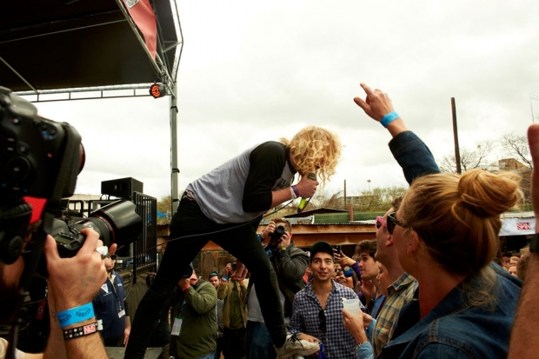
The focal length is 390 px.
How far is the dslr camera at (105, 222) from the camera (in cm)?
162.6
